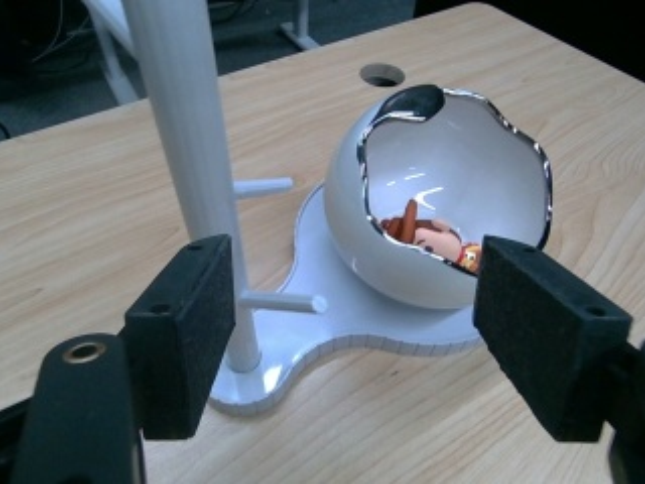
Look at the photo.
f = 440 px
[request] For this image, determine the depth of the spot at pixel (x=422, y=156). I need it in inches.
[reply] 11.7 inches
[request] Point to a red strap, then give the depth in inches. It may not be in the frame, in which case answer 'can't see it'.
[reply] can't see it
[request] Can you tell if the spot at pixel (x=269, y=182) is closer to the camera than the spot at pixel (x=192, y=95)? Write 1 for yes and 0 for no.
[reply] 0
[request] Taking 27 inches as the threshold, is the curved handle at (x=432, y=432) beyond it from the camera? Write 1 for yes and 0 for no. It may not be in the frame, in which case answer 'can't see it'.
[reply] can't see it
